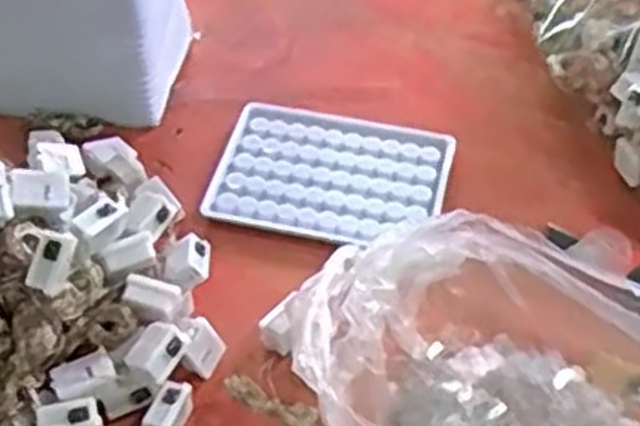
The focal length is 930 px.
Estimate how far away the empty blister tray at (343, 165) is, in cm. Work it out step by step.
Edges: (218, 162), (444, 201)
True size ≈ 13.2 cm
Apparent size = √((444 − 218)² + (201 − 162)²) = 229 px
Distance from the camera = focal length × true size ÷ apparent size = 930 × 13.2 ÷ 229 = 53.6 cm
